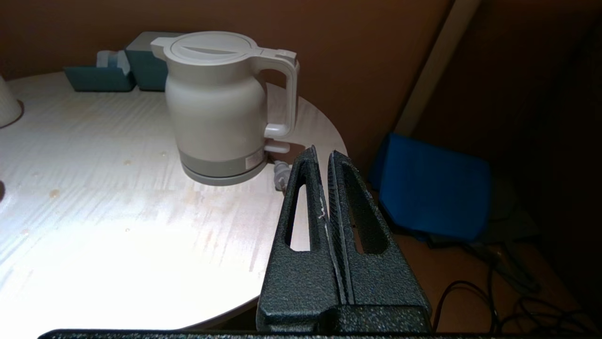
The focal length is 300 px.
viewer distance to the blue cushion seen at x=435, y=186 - 75.6 cm.
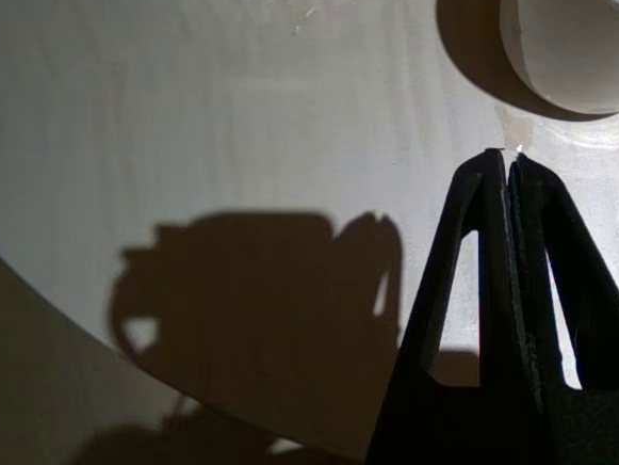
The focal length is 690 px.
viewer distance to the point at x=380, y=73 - 27.2 cm.
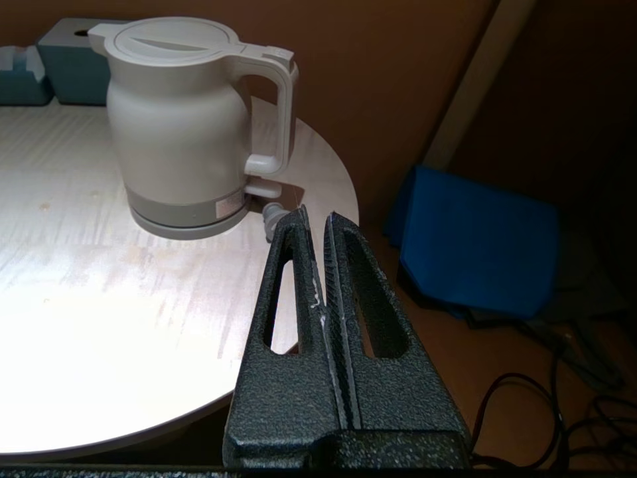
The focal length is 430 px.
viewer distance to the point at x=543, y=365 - 72.0 cm.
